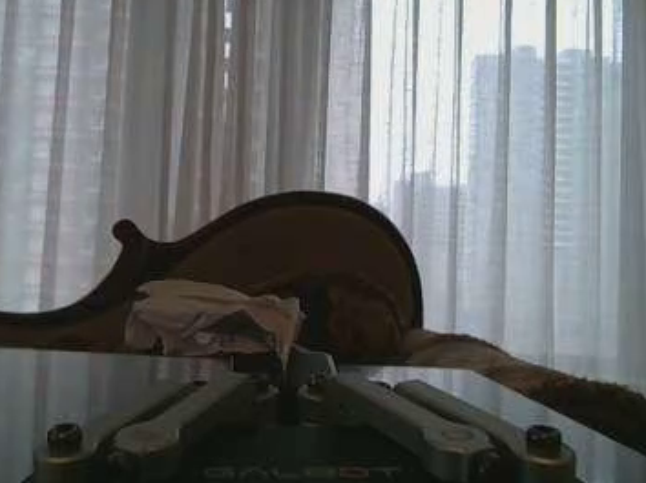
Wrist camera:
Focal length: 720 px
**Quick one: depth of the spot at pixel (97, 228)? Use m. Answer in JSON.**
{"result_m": 2.40}

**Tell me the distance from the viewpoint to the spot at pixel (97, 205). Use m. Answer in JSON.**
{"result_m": 2.40}

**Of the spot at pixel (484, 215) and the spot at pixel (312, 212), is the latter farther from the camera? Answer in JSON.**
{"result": false}

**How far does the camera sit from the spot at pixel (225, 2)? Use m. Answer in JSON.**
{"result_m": 2.51}

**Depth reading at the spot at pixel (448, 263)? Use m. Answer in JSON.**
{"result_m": 2.63}

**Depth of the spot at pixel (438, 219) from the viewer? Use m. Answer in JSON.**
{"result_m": 2.63}

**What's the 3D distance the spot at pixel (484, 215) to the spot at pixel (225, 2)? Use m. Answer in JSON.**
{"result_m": 1.21}

